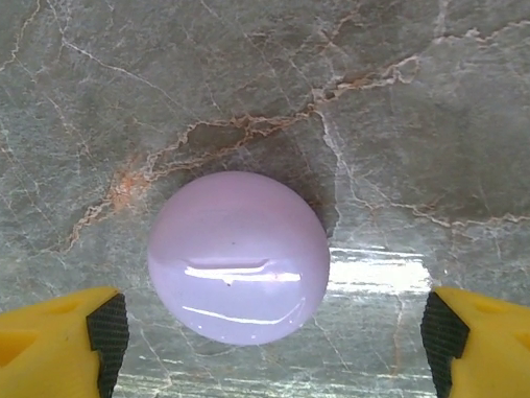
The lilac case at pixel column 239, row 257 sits 0.6 inches from the gripper's fingertips.
